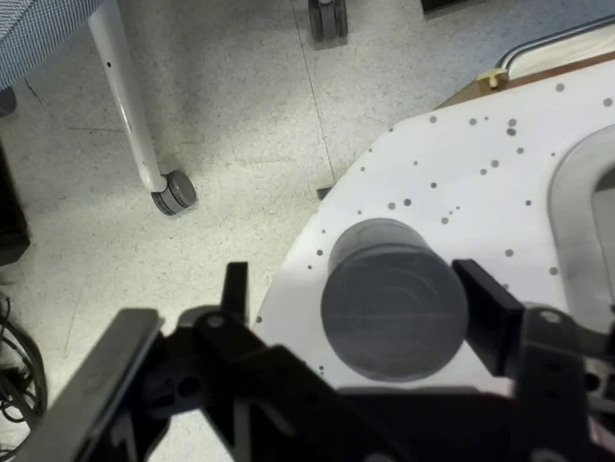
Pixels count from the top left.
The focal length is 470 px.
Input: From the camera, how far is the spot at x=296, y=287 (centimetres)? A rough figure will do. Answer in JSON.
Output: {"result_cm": 21}
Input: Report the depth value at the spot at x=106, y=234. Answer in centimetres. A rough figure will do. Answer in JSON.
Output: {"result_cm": 82}
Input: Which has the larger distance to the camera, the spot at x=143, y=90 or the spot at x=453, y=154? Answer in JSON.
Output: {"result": "spot at x=143, y=90"}
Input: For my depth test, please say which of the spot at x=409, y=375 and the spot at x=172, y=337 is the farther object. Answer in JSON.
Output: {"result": "spot at x=409, y=375"}
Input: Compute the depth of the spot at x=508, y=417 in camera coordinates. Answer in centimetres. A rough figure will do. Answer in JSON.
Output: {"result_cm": 9}
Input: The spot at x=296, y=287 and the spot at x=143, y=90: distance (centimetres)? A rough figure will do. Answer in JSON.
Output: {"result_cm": 69}
